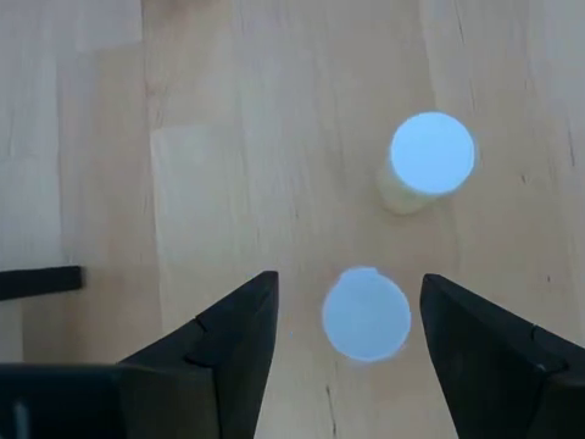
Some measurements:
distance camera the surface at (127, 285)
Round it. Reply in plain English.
Depth: 19 centimeters.
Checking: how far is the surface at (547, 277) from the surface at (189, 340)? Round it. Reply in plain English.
Looks like 17 centimeters.
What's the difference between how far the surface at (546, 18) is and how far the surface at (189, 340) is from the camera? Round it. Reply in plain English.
My estimate is 11 centimeters.
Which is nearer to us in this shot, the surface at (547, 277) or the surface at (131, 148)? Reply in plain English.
The surface at (547, 277) is the nearer one.
